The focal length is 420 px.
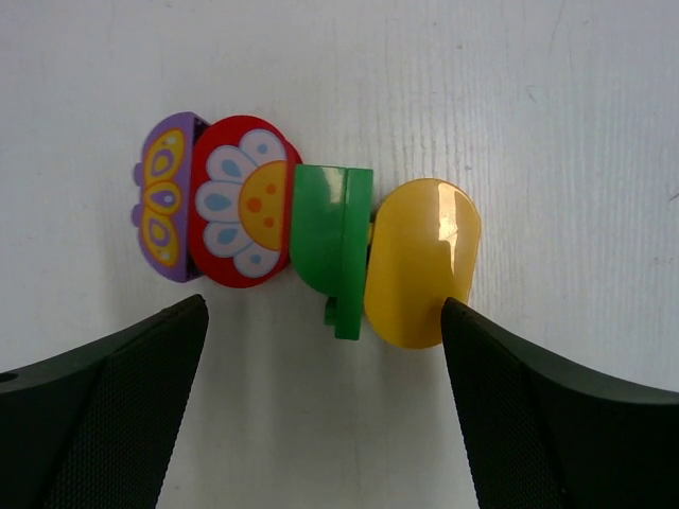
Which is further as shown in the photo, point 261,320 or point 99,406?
point 261,320

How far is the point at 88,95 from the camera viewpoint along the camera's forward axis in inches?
7.17

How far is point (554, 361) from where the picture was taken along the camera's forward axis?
0.090 metres

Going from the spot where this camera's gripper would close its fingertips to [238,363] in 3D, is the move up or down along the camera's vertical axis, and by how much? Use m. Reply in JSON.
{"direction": "down", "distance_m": 0.031}

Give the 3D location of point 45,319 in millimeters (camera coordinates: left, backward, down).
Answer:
(138, -193, 28)

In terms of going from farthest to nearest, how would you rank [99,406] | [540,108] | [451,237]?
[540,108], [451,237], [99,406]

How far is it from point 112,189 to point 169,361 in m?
0.105

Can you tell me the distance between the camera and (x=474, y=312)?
0.128 metres

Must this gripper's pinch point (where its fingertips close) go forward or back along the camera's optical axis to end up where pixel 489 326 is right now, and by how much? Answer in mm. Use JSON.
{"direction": "back", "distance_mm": 34}

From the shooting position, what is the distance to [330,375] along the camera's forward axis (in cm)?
19.0

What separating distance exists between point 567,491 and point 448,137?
142 mm

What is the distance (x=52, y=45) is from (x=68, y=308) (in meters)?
0.117

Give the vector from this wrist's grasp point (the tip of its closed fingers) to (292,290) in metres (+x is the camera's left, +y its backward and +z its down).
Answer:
(0.015, -0.037, -0.003)

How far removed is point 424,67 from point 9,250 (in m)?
0.205

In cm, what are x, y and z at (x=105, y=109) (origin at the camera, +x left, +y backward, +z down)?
(10.4, -18.2, -6.7)

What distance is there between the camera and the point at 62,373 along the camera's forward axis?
7.9 centimetres

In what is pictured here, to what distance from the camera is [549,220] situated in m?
0.179

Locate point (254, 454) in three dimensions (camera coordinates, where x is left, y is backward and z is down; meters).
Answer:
(0.040, -0.195, 0.091)

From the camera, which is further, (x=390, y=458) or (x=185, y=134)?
(x=390, y=458)

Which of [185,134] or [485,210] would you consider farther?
[485,210]

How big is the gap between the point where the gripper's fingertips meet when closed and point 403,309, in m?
0.030

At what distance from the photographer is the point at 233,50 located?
178mm

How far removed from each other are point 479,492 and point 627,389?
0.056 metres

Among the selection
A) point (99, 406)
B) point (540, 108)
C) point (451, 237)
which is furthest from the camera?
point (540, 108)

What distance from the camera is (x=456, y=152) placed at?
0.585 ft

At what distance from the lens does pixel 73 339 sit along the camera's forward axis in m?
0.193

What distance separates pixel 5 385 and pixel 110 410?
0.84 inches
